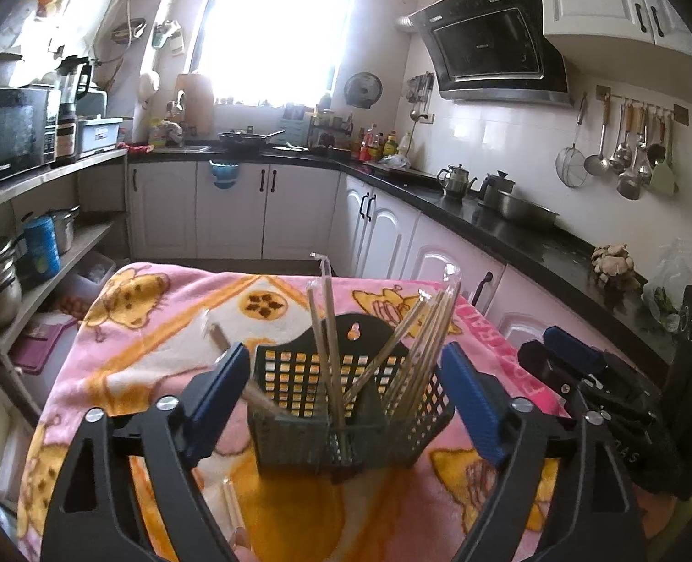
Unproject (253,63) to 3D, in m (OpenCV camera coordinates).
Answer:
(-0.684, -1.601, 1.548)

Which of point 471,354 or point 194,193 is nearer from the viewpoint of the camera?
point 471,354

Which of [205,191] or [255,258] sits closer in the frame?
[205,191]

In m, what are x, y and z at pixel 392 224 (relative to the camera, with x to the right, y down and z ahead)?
(0.181, -0.219, 1.076)

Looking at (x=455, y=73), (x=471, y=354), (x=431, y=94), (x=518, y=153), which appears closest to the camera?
(x=471, y=354)

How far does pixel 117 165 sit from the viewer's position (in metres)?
1.06

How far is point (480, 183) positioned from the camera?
4.157 feet

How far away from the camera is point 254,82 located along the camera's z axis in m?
1.62

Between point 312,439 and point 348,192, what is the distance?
1.41m

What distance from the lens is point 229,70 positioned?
1.51 m

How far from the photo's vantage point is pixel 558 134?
2.587 ft

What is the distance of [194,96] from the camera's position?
1.43 m

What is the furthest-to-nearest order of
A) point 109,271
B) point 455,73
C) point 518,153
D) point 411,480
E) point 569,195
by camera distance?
point 455,73, point 518,153, point 109,271, point 569,195, point 411,480

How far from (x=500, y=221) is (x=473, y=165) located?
2.222 ft

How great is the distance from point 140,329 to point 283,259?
1394 mm

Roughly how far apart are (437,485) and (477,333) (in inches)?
14.25

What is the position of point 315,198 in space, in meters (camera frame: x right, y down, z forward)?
(-0.177, -0.482, 1.593)

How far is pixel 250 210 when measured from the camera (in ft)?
4.94

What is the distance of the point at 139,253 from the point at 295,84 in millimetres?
1612

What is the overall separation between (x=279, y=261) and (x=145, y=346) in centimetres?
142.3

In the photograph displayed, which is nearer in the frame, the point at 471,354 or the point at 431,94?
the point at 471,354

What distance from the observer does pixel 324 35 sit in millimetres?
1569

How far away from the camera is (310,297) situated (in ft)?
0.75
